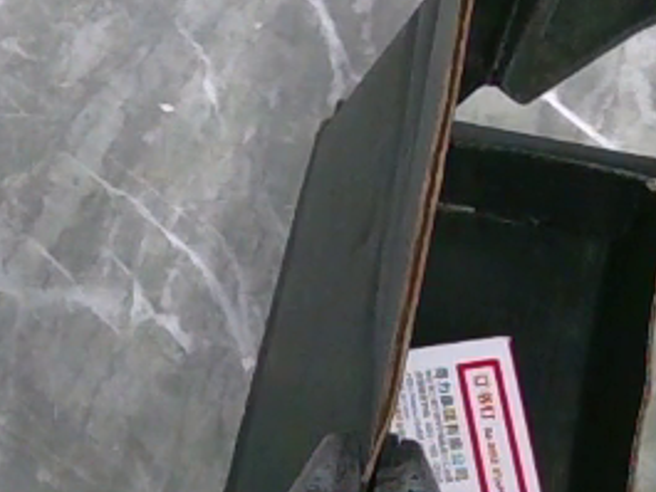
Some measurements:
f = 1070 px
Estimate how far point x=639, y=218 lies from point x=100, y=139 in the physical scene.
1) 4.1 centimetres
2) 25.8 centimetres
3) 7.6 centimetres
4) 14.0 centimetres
4)

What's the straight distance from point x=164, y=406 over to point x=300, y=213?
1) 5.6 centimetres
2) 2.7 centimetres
1)

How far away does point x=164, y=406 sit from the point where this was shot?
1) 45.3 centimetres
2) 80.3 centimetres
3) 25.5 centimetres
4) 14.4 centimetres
3)

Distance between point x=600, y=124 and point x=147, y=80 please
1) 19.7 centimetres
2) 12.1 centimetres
2)

